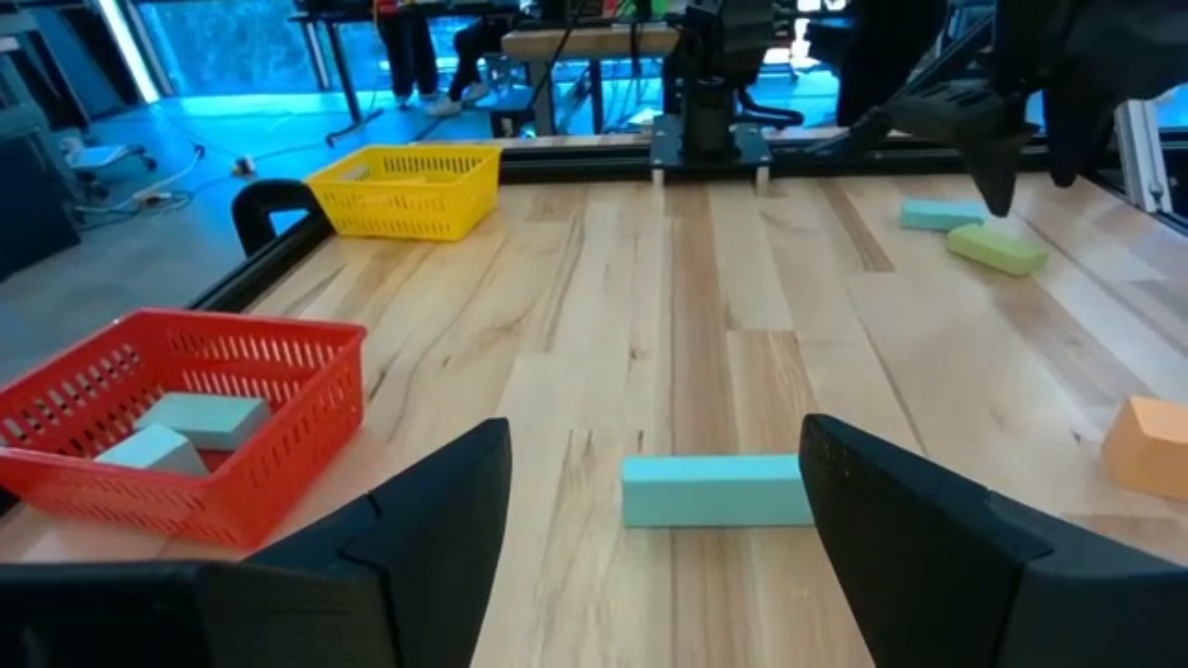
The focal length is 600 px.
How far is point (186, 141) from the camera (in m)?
3.815
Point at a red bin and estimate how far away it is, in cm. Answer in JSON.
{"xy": [286, 362], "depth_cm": 33.2}
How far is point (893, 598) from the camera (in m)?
0.078
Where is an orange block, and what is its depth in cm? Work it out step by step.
Position in the image: (1144, 448)
Opposite edges: (1145, 398), (1145, 490)
Apparent size = 490 − 398 = 92 px
Physical size ≈ 4.1 cm
Depth = focal length × physical size ÷ apparent size = 600 × 4.1 ÷ 92 = 26.7 cm
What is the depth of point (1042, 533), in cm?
6.3
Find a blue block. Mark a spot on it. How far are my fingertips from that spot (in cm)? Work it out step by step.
Where the fingertips would meet: pixel (656, 445), depth ≈ 11.0 cm
Blue block: pixel (736, 490), depth ≈ 25.1 cm
Ahead = object depth − fingertip depth = 25.1 − 11.0 = 14.1 cm
Right of the fingertips ≈ 4.7 cm
Down from the fingertips ≈ 4.4 cm
Straight-line distance = √(ahead² + right² + down²) = √(14.1² + 4.7² + 4.4²) = 15.5 cm
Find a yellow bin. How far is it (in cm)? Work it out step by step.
Position in the image: (398, 192)
Opposite edges: (314, 192), (496, 192)
Apparent size = 496 − 314 = 182 px
Physical size ≈ 16.2 cm
Depth = focal length × physical size ÷ apparent size = 600 × 16.2 ÷ 182 = 53.4 cm
